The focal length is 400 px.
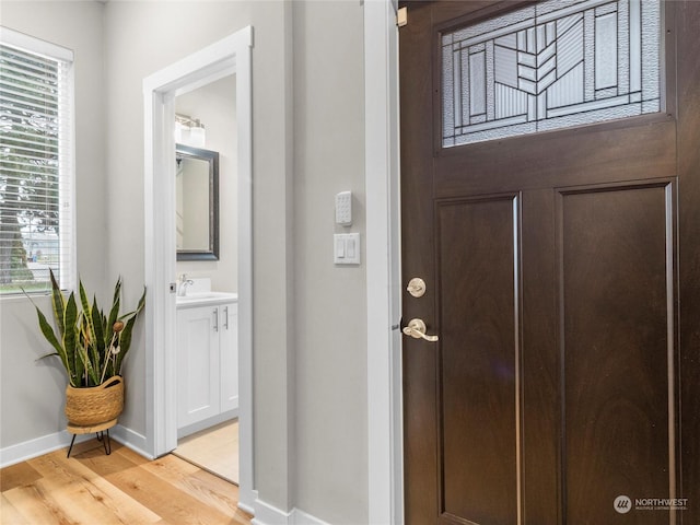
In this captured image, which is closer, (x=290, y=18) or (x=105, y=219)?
(x=290, y=18)

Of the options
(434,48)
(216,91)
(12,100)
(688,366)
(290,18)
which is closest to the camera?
(688,366)

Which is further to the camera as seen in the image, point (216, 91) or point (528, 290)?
point (216, 91)

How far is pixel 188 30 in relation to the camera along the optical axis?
2.11m

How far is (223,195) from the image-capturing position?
3244 mm

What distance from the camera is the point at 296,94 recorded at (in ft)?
5.56

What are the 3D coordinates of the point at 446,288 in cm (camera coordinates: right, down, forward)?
(33, 9, 139)

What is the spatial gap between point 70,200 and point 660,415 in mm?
3066

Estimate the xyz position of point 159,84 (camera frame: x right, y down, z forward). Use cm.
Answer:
(-107, -99, 226)

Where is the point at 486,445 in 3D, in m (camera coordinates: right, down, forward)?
(0.45, 0.60, 1.32)

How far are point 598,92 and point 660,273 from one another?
1.72 feet

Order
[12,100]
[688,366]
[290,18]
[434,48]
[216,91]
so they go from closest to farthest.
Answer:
[688,366] → [434,48] → [290,18] → [12,100] → [216,91]

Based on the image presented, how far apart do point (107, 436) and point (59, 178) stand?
1.63 meters

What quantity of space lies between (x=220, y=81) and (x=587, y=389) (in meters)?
3.25

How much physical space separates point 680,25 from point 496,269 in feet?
2.54

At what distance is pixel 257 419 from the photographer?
5.85 feet

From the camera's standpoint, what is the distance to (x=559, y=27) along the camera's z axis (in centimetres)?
119

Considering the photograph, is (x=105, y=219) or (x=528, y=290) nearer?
(x=528, y=290)

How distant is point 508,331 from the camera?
4.18ft

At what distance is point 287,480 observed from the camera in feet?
5.48

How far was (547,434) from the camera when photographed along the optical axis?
47.7 inches

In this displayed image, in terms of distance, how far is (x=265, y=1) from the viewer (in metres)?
1.72

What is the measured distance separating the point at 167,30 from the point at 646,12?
2.22 meters
